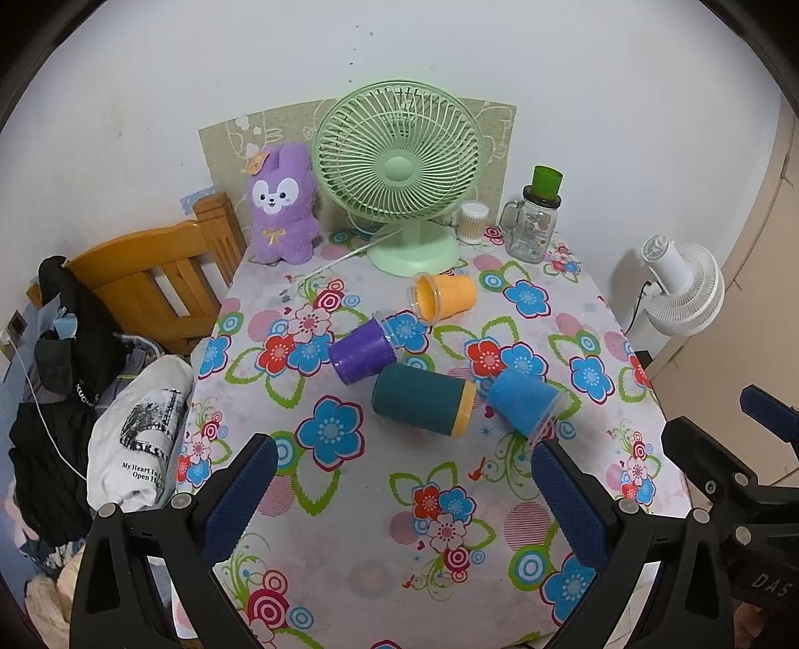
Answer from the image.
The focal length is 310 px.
(1) Would a rightward swipe starting at the purple plush rabbit at (282, 205), as seen by the camera, head toward the cotton swab jar at (472, 222)?
Solution: yes
(2) Suppose a haze effect is added that grows stronger toward the top of the picture; which of the green desk fan at (400, 175) or the purple cup at (362, 357) looks hazier?
Solution: the green desk fan
(3) Which image direction, left or right, takes a centred tool away from the blue cup at (525, 400)?
Solution: left
